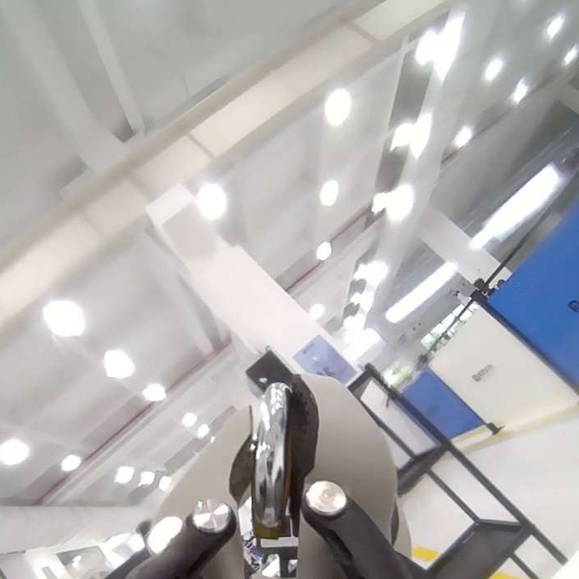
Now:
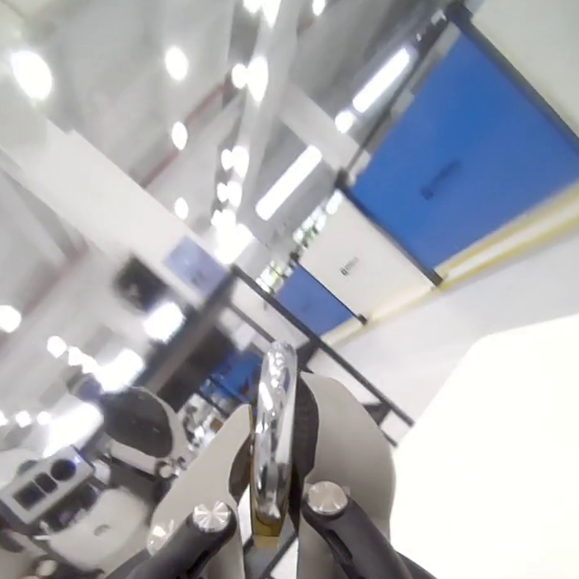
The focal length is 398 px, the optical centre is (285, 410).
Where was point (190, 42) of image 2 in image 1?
[343, 174]
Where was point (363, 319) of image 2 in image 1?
[494, 428]
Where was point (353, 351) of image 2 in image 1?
[482, 460]
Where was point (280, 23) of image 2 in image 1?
[426, 155]
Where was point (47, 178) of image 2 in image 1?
[211, 281]
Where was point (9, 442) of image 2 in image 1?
[131, 499]
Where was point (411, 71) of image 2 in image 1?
[560, 193]
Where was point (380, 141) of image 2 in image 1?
[524, 257]
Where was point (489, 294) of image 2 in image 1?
out of view
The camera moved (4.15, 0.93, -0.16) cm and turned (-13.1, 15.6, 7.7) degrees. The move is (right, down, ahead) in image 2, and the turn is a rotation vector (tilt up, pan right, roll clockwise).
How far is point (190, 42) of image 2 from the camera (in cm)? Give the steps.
Same point in image 1: (343, 174)
Lens distortion: too large to triangulate
Depth by eye: about 371.9 cm
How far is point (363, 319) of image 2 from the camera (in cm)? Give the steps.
Same point in image 1: (494, 428)
Lens distortion: small
With the camera's turn undone = (494, 428) rotated by (13.1, -15.6, -7.7) degrees = (368, 319)
Parallax in x = 368 - 363 = 5 px, too small to triangulate
Depth by eye: about 399.4 cm
